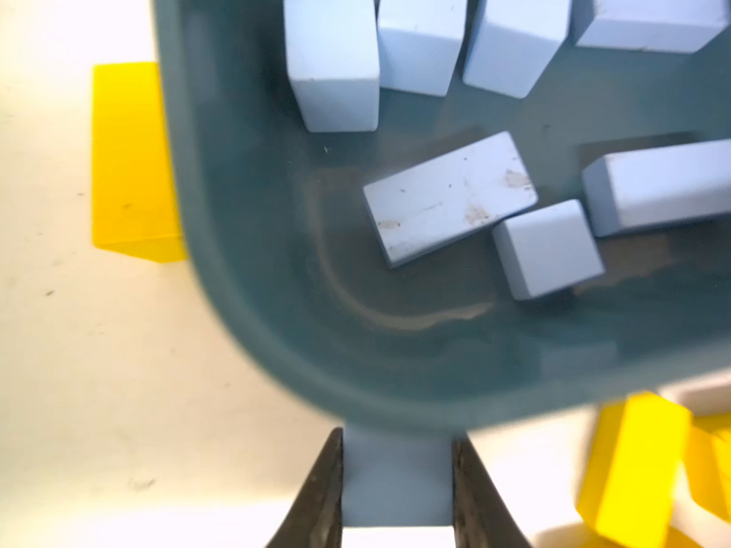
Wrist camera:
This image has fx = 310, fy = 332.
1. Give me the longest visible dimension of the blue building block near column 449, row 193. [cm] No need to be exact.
6
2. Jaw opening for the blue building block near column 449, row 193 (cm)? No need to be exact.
3
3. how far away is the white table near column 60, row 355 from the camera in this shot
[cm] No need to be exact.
11
